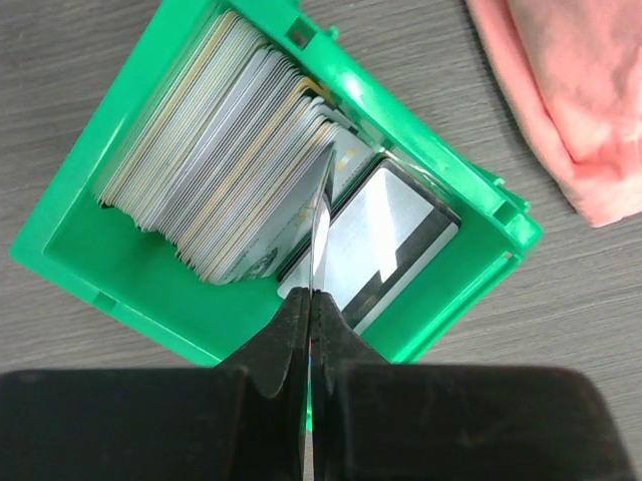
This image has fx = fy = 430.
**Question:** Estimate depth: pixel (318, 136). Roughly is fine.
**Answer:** It's 16 centimetres away.

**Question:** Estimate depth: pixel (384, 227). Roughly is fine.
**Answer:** It's 22 centimetres away.

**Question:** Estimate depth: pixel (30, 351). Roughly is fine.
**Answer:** It's 25 centimetres away.

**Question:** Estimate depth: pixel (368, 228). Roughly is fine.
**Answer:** It's 22 centimetres away.

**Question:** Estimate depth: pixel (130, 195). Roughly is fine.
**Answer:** It's 16 centimetres away.

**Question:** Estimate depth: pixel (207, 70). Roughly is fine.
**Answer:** It's 15 centimetres away.

